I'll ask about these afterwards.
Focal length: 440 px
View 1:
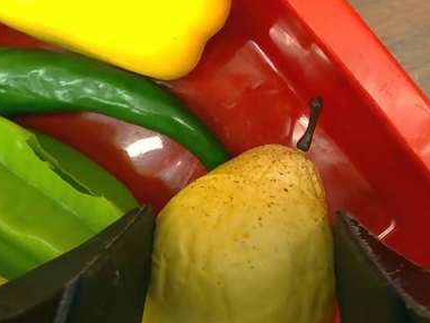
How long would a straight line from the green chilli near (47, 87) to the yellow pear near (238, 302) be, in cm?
11.1 cm
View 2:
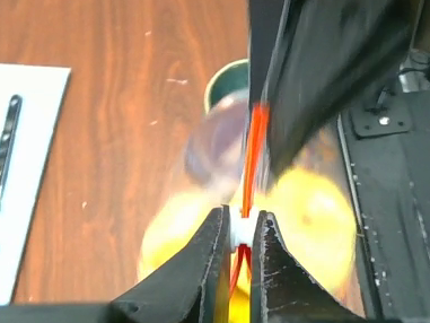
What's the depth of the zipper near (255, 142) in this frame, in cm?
15.0 cm
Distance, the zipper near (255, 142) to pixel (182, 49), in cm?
43.8 cm
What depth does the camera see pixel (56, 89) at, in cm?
55.1 cm
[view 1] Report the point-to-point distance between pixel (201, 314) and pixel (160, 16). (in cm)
8.9 cm
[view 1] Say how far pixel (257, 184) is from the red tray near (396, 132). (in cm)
4.1 cm
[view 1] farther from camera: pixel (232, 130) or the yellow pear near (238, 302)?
pixel (232, 130)
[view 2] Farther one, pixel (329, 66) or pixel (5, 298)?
pixel (5, 298)
